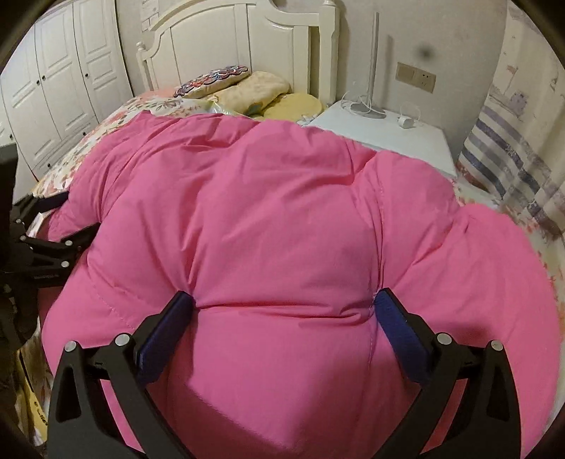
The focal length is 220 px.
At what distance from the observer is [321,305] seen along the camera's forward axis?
0.09 meters

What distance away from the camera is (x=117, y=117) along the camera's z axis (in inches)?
14.33

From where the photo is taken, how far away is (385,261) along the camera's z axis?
0.11m

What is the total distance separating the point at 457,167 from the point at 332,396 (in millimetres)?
824

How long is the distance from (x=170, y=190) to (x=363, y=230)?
118mm

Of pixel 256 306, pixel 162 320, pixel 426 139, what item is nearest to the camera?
pixel 162 320

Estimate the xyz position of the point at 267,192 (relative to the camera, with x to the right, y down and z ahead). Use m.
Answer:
(-0.009, -0.023, 0.120)

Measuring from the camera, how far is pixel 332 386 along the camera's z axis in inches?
2.78

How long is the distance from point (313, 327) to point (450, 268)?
0.283ft

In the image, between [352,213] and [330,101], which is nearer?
[352,213]

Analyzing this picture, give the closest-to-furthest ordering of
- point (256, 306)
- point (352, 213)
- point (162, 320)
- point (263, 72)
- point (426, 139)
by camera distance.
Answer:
point (162, 320)
point (256, 306)
point (352, 213)
point (426, 139)
point (263, 72)

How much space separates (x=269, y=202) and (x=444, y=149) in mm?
819

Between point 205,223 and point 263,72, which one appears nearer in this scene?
point 205,223

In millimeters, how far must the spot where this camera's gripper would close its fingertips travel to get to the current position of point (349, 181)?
83

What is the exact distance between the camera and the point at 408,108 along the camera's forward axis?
2.429 feet

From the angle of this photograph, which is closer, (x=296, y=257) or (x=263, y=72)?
(x=296, y=257)

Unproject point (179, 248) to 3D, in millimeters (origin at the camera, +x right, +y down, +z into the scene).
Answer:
(-57, 8, 109)

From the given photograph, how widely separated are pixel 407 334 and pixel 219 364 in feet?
0.26

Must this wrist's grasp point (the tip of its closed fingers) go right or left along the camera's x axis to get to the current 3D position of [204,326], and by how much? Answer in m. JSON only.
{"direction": "left", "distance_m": 0.039}

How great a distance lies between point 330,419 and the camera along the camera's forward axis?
0.201 feet

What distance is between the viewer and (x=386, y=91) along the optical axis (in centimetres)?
73.6

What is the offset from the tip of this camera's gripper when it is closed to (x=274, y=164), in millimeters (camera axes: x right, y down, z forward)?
(-7, -81, 4)

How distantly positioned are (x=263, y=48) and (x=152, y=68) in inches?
42.42

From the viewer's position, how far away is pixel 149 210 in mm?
117

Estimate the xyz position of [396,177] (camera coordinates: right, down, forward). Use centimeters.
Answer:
(7.4, -3.8, 12.8)

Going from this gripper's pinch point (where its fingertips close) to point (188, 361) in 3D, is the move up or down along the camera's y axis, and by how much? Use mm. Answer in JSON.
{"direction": "down", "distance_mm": 21}

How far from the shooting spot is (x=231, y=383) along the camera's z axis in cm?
7.2
